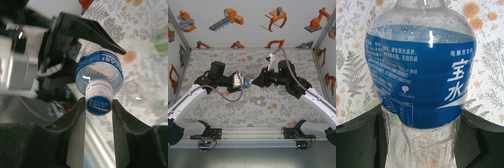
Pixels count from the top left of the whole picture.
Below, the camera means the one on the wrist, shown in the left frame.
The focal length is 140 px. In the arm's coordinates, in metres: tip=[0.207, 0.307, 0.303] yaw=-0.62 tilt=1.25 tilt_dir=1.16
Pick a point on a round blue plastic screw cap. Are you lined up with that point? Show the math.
Round blue plastic screw cap: at (98, 106)
Where the gripper would land, going straight down: (99, 101)
Gap right in the image ≈ 0.007 m
Gap up in the image ≈ -0.008 m
Image right, in the arm's axes = (cos(yaw), sin(yaw)) = (cos(-0.62), sin(-0.62)) = (0.814, -0.581)
Image up, in the arm's axes = (-sin(yaw), cos(yaw)) = (0.581, 0.814)
Move = gap right × image right + gap up × image up = 0.007 × (0.814, -0.581) + (-0.008) × (0.581, 0.814) = (0.001, -0.011) m
Target = tip + move = (0.207, 0.307) + (0.001, -0.011) = (0.208, 0.296) m
Length of the move = √(0.001² + (-0.011)²) = 0.011 m
Lined up (within 0.02 m)? 0.011 < 0.02, so yes
